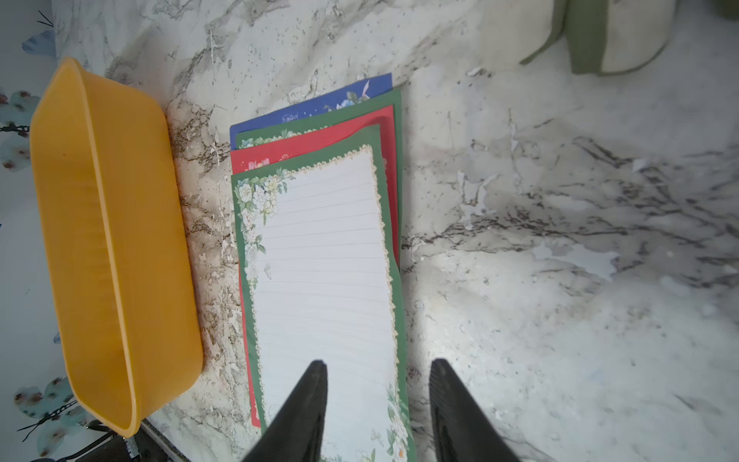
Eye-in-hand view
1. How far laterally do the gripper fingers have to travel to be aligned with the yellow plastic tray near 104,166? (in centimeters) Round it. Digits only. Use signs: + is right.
-24
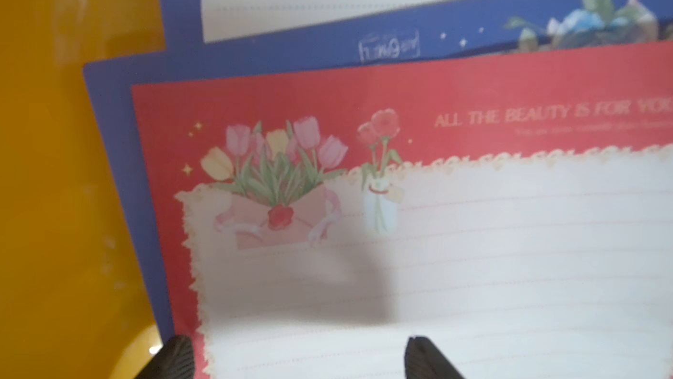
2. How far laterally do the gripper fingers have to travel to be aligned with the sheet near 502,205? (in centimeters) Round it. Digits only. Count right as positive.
6
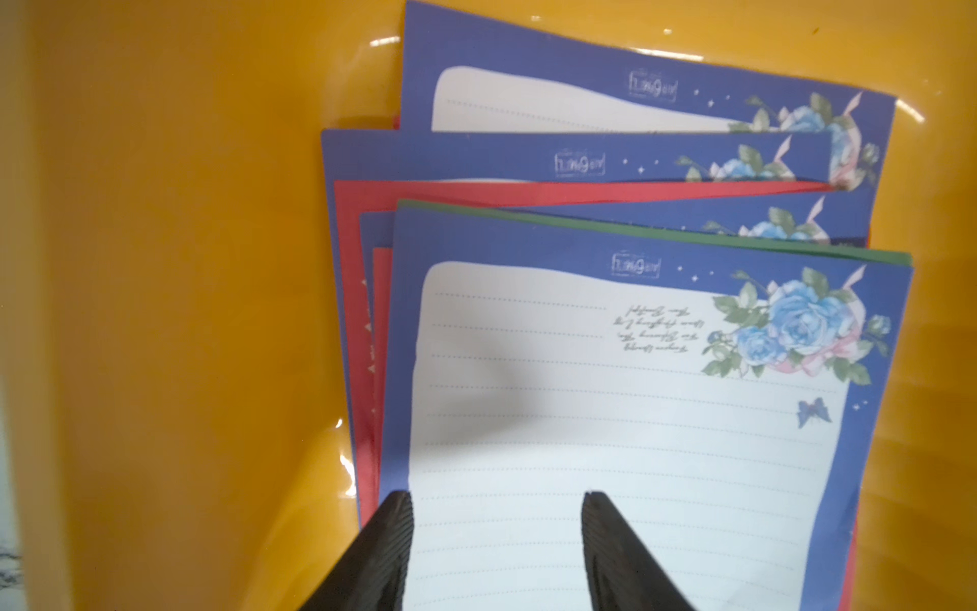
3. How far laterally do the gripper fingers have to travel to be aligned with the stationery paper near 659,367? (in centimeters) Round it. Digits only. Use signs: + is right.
6
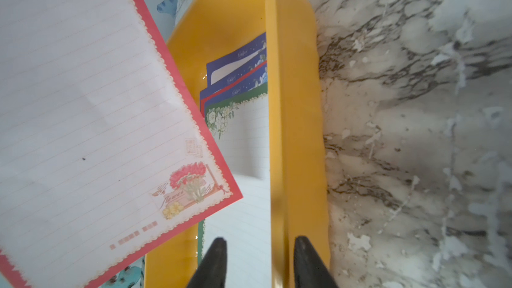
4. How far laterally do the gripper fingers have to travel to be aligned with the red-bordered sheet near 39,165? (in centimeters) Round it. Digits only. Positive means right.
-14
